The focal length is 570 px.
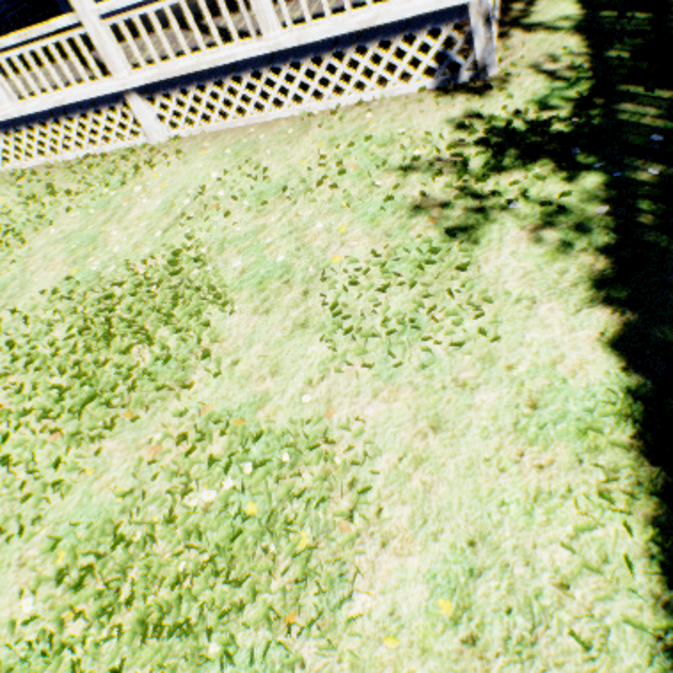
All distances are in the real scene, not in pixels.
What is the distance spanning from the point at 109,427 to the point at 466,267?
3164 mm

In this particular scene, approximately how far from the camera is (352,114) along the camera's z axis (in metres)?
7.13

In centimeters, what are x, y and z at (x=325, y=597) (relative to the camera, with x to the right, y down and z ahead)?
(-7, 142, 334)

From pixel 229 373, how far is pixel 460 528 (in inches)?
86.1

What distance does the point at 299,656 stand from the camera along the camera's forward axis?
315 cm

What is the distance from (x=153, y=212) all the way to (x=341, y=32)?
3211mm

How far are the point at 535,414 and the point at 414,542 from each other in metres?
1.08

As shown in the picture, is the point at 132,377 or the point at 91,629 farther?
the point at 132,377

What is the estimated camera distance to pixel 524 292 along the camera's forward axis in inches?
171

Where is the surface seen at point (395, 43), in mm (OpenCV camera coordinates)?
(706, -3574, 6604)

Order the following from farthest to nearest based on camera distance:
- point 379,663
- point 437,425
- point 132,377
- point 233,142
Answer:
point 233,142, point 132,377, point 437,425, point 379,663

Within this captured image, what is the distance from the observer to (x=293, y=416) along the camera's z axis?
4220 millimetres

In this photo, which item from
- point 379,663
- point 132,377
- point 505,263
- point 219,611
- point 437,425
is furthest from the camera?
point 132,377

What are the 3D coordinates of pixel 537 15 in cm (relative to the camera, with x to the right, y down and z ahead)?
(270, -435, 742)

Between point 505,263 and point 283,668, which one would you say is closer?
point 283,668

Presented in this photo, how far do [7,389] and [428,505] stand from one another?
4261 millimetres

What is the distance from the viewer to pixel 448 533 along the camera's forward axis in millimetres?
3375

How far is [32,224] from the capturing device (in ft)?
25.9

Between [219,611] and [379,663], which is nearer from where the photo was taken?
[379,663]

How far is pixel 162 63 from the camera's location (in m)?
7.51

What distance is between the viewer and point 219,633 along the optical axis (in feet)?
11.1

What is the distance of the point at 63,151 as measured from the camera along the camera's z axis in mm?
9211

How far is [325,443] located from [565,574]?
5.18 ft
